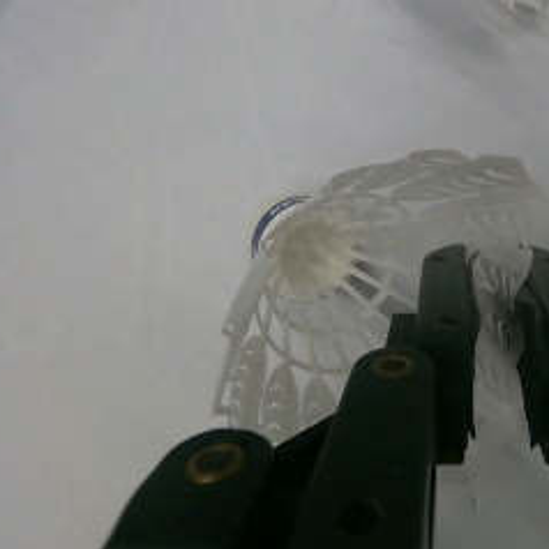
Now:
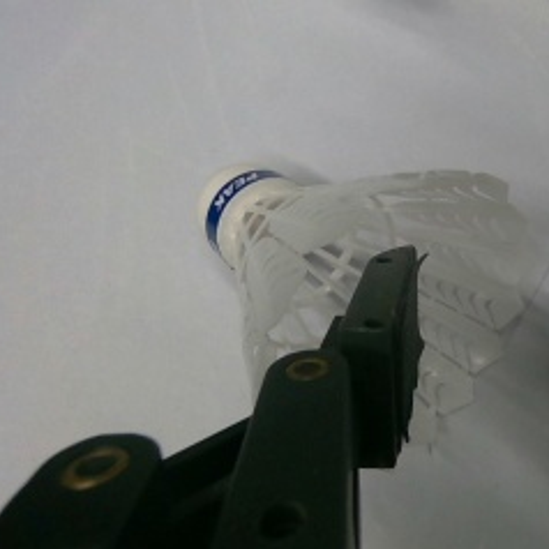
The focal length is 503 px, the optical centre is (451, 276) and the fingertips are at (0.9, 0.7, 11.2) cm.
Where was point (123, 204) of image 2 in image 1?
[160, 230]
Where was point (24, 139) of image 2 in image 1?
[52, 152]
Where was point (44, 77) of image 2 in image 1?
[74, 87]
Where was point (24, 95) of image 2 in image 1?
[52, 105]
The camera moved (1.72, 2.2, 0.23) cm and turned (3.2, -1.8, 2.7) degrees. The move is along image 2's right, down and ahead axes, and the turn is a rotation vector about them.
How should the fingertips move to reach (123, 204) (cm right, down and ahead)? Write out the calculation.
Match in image 1: (160, 230)
Lens distortion: small
With the camera's turn undone = (160, 230) rotated by (-3.2, 1.8, -2.7) degrees = (180, 272)
Disparity in y = 272 − 204 = 68 px
Pixels from centre = 272 − 276 = -4 px
Depth = (focal length × move down − pixels from centre × move ahead) / disparity = (503 × 2.2 − (-4) × 0.23) / 68 = (1106.6 − (-0.92)) / 68 = 1107.52 / 68 = 16.3 cm
Right of the camera = (x − centre x) × depth / focal length = (123 − 451) × 16.3 / 503 = -10.6 cm
Down from the camera = (y − centre y) × depth / focal length = (204 − 276) × 16.3 / 503 = -2.3 cm
From the fingertips = (right, down, depth) − fingertips = (-10.6, -2.3, 16.3) − (0.9, 0.7, 11.2) = (-11.5, -3.0, 5.1) cm
Between the fingers? no
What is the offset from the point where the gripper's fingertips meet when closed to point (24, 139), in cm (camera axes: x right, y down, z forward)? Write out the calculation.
Match in image 1: (52, 152)
Lens distortion: small
With the camera's turn undone = (52, 152) rotated by (-3.2, 1.8, -2.7) degrees = (77, 202)
Disparity in y = 202 − 139 = 63 px
Pixels from centre = 202 − 276 = -74 px
Depth = (focal length × move down − pixels from centre × move ahead) / disparity = (503 × 2.2 − (-74) × 0.23) / 63 = (1106.6 − (-17.02)) / 63 = 1123.62 / 63 = 17.8 cm
Right of the camera ≈ -15.3 cm
Down from the camera ≈ -4.9 cm
From the fingertips = (right, down, depth) − fingertips = (-15.3, -4.9, 17.8) − (0.9, 0.7, 11.2) = (-16.2, -5.6, 6.6) cm
Between the fingers? no
